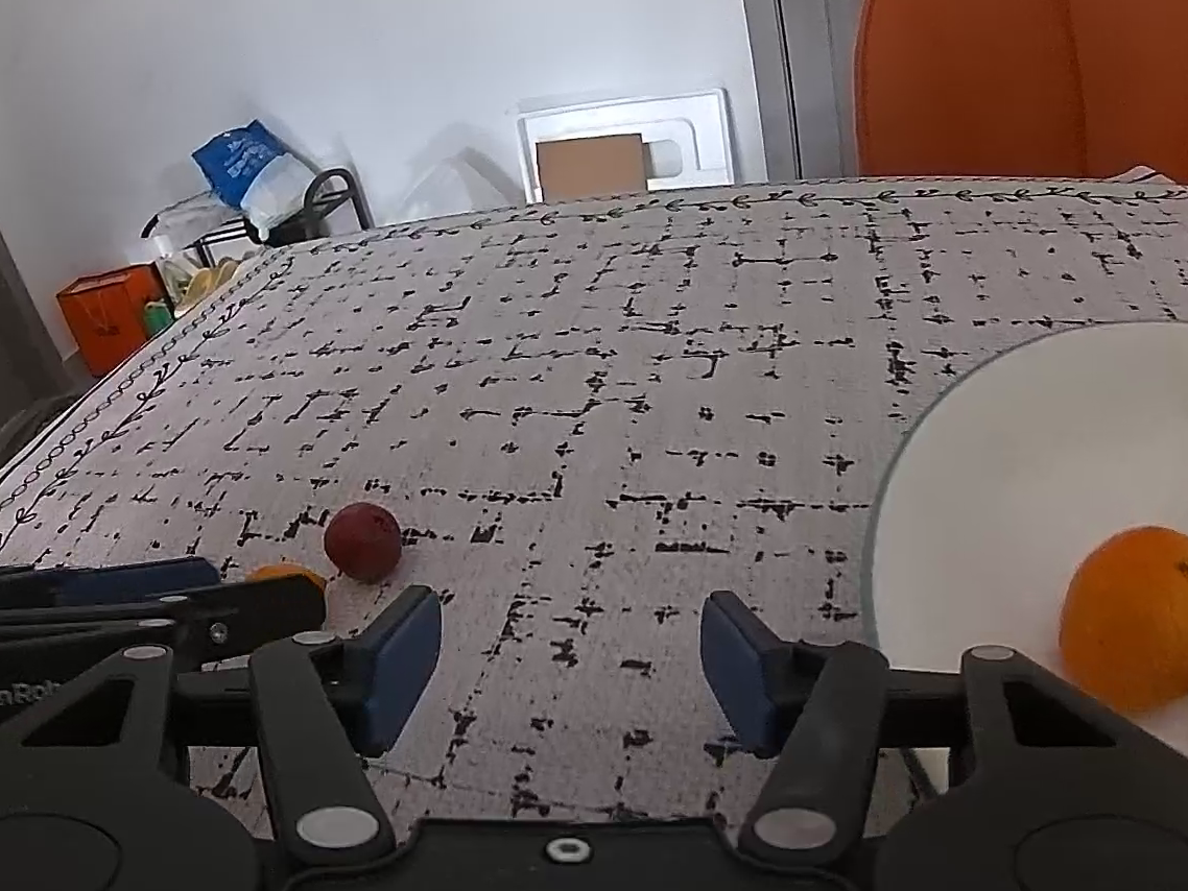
Width-wise, the red fruit seen at (363, 536) comes in at 0.024 metres.
Relative to the camera, the red fruit seen at (363, 536) sits at a depth of 0.228 metres.
The photo places the white plate at a depth of 0.186 metres.
The distance of the white plate seen at (1094, 432) from the red fruit seen at (363, 536) is about 0.218 metres.
